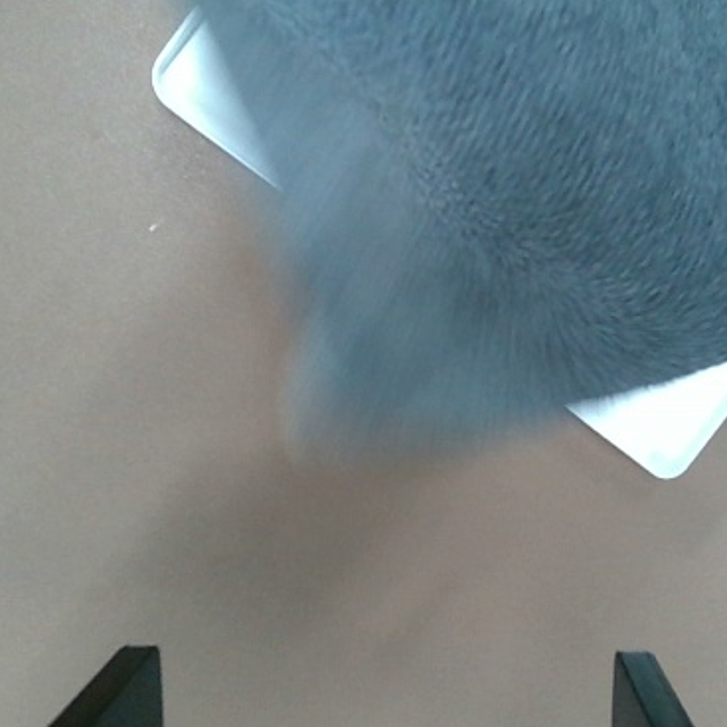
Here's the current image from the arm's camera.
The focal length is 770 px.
Compute the depth of the grey towel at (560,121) in camera coordinates.
121 millimeters
The grey towel is the target. How far do I shift sideways and vertically to align?
right by 29 millimeters; up by 106 millimeters
